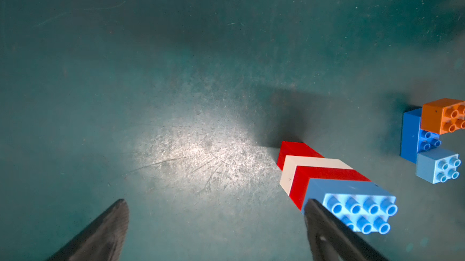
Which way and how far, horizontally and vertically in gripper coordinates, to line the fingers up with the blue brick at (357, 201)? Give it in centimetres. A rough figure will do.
Right by 11 centimetres / down by 3 centimetres
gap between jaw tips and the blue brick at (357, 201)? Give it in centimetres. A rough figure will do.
Roughly 11 centimetres
